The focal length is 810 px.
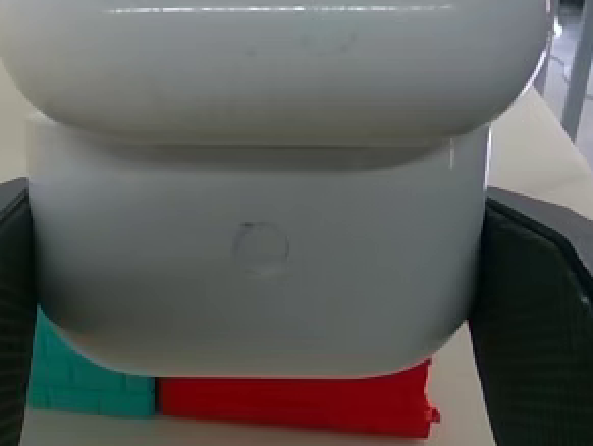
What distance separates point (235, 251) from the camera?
0.284ft

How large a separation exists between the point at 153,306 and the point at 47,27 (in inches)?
1.29

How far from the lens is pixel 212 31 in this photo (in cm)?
7.4

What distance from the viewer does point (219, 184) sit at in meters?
0.084

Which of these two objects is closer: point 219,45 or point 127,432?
point 219,45

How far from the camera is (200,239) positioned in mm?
86

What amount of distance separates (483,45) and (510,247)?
0.076 ft

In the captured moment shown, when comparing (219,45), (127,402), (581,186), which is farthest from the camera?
(581,186)

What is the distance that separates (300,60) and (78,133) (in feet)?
0.080

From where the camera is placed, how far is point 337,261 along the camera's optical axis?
88 mm

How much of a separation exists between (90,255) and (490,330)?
4.5cm

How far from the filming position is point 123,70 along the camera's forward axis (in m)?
0.074

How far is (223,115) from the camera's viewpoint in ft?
0.253

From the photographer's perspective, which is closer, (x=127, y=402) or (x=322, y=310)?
(x=322, y=310)

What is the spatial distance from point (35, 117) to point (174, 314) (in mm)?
27

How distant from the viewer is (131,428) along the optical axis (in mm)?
257

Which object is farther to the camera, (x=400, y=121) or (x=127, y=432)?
(x=127, y=432)

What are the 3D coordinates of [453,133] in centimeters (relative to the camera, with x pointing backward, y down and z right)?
(-8.1, -0.9, 1.5)

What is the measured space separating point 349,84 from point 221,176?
1.7 centimetres

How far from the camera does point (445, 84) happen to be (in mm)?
76

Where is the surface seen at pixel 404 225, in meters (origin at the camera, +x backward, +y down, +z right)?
(-0.086, 0.000, 0.011)

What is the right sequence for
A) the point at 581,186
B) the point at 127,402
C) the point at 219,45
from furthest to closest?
the point at 581,186 > the point at 127,402 > the point at 219,45

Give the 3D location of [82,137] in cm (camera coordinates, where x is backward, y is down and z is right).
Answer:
(-8.1, -0.9, -2.2)
